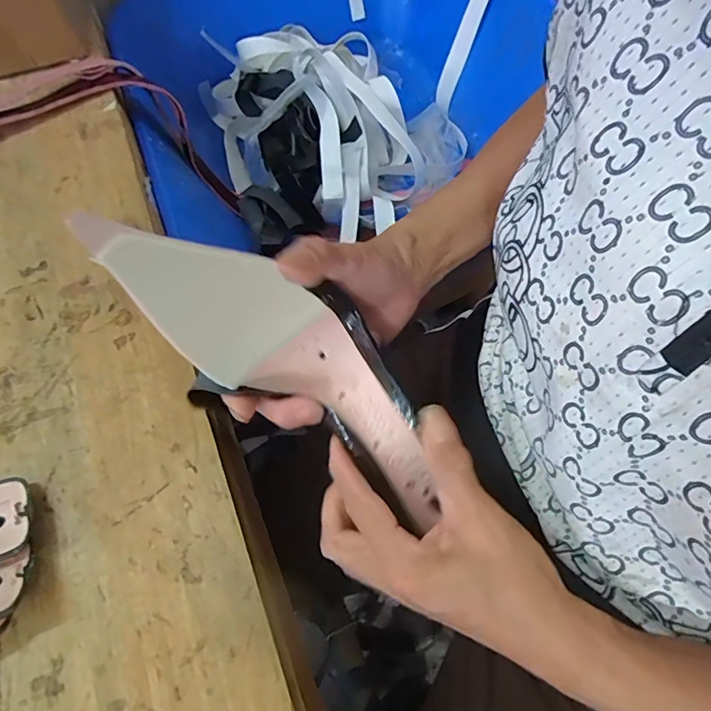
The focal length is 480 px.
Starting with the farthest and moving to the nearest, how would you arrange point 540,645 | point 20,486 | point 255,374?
point 20,486 > point 255,374 > point 540,645

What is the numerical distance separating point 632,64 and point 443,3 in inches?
28.50

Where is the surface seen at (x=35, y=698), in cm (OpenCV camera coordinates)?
(-17.2, 18.4, 25.6)

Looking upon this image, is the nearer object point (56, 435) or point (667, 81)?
point (667, 81)

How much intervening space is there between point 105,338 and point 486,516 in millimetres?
294

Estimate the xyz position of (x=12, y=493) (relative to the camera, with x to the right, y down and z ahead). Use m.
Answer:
(-0.212, 0.085, 0.295)

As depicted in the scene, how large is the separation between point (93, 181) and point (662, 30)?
43.7cm

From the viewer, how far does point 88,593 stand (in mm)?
278

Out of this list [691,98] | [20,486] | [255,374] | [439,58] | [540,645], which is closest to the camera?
[691,98]

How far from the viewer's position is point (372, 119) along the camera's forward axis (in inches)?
24.73

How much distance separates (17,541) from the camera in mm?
277

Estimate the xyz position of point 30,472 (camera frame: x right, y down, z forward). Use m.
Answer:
(-0.212, 0.077, 0.312)

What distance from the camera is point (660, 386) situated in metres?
0.164

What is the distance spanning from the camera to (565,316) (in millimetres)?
195

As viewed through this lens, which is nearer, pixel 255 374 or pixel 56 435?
pixel 255 374

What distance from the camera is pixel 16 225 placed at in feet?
1.361

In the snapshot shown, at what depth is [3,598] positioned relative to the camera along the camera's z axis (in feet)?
0.842

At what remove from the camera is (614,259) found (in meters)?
0.171

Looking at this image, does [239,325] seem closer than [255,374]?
Yes

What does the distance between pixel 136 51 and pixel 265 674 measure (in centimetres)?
76.2

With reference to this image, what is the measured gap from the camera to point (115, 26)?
24.83 inches

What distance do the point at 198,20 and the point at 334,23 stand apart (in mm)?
214

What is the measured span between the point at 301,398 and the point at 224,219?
1.316 ft
